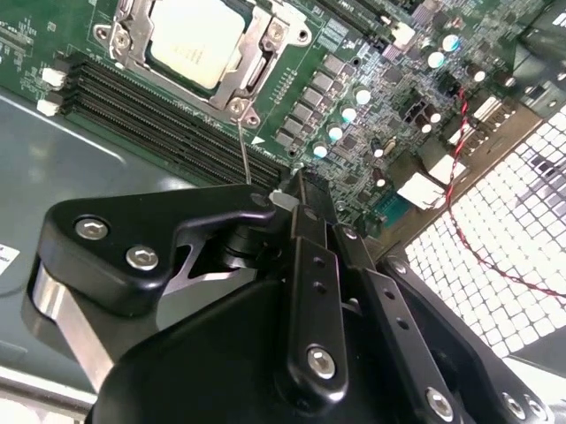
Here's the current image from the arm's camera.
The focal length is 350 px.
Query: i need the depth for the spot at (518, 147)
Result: 173 mm.
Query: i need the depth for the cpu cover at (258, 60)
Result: 187 mm.
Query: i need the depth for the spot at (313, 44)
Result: 186 mm.
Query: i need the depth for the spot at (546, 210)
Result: 145 mm.
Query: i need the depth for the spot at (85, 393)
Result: 119 mm.
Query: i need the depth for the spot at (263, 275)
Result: 111 mm.
